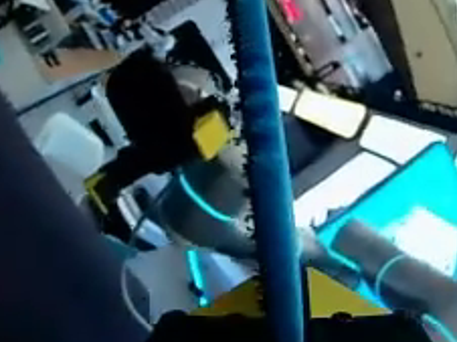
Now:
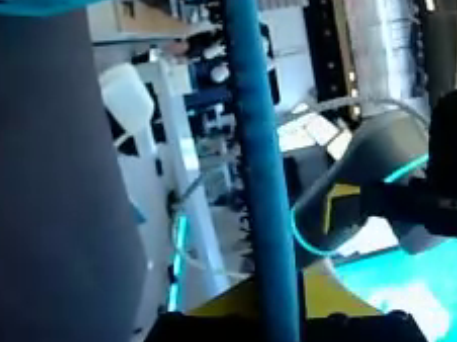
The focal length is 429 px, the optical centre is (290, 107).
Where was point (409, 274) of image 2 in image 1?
[405, 205]
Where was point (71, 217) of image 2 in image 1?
[48, 282]
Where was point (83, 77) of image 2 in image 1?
[19, 146]
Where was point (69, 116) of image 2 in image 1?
[11, 189]
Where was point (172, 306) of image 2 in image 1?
hidden
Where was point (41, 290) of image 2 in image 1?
out of view
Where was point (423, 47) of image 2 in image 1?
out of view
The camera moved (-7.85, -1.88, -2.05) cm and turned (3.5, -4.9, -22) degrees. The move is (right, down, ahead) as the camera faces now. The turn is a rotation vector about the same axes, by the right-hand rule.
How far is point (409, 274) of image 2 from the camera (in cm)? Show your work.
Same point in image 1: (405, 205)
Lens distortion: too large to triangulate
Depth by eye ~ 145.7 cm
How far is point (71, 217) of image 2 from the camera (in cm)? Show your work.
Same point in image 1: (48, 282)
Lens distortion: too large to triangulate
Depth by eye ~ 63.8 cm
